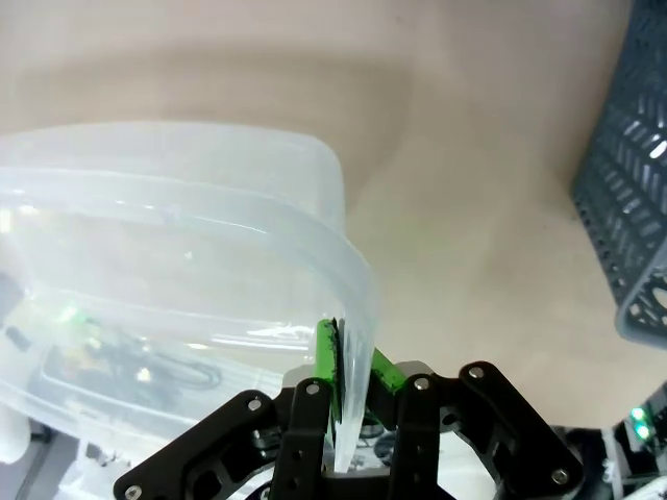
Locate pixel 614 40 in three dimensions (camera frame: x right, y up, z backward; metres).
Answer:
(0.184, 0.143, -0.168)

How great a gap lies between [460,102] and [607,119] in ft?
0.343

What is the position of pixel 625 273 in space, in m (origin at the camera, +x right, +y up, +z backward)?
(0.154, -0.008, -0.158)

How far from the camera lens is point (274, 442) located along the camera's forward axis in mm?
101

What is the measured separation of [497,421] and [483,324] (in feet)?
0.859

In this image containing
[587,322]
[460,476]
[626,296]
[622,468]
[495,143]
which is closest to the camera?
[626,296]

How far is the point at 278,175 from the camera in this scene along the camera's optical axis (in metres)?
0.258

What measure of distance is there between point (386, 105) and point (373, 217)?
0.087 m

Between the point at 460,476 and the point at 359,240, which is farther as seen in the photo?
the point at 460,476

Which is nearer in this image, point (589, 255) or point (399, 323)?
point (589, 255)

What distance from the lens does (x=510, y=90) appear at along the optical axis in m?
0.210

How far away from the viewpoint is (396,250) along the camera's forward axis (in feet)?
0.990

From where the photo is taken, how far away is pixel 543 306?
310 millimetres

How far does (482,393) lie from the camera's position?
100 mm

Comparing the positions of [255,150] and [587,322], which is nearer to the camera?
[255,150]

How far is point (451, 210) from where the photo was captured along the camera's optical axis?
272 mm

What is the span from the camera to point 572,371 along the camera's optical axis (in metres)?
0.356

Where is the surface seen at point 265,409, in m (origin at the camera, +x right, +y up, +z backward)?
(-0.019, -0.043, -0.099)

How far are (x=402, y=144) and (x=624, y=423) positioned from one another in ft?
6.786

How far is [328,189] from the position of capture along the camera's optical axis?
0.271 metres

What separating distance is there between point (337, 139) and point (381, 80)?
0.052m

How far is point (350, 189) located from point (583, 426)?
0.480m

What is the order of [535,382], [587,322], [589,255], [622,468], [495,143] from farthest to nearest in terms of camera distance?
1. [622,468]
2. [535,382]
3. [587,322]
4. [589,255]
5. [495,143]
